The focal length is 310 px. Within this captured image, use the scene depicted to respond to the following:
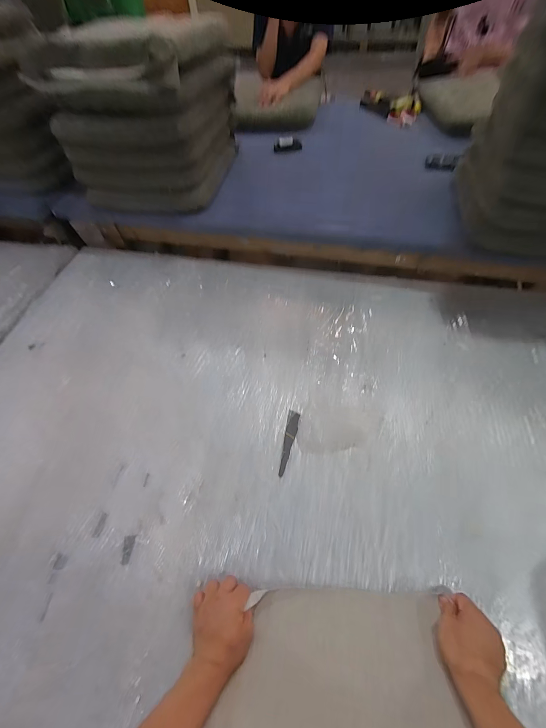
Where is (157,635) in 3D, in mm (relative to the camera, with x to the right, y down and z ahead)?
(-209, 492, 554)

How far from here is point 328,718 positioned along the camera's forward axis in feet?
1.29

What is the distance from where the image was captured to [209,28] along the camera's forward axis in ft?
2.77

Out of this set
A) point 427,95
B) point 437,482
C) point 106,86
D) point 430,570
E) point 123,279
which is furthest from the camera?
point 427,95

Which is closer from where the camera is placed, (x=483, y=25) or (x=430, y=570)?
(x=430, y=570)

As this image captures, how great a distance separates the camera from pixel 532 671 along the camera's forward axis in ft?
1.61

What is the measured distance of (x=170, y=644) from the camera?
0.55m

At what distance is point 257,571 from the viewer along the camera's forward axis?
23.24 inches

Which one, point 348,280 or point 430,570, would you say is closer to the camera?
point 430,570

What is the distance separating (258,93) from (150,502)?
61.07 inches

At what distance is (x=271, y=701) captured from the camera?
1.369 feet

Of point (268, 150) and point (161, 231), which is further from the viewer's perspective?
point (268, 150)

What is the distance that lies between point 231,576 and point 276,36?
6.905ft

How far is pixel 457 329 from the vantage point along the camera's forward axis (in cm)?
84.4

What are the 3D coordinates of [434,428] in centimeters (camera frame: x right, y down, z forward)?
(37.2, 14.8, 70.2)

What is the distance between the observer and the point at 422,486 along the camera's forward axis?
63.5 cm

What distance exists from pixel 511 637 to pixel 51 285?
150.2cm

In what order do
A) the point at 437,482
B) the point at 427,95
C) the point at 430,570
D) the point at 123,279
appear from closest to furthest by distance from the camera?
the point at 430,570 → the point at 437,482 → the point at 123,279 → the point at 427,95

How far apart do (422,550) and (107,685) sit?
59.9 centimetres

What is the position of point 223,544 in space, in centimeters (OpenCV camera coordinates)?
(-10.1, 36.5, 61.9)

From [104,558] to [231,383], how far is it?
0.45 metres

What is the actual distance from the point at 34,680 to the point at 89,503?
27.9cm

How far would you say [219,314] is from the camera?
933 mm
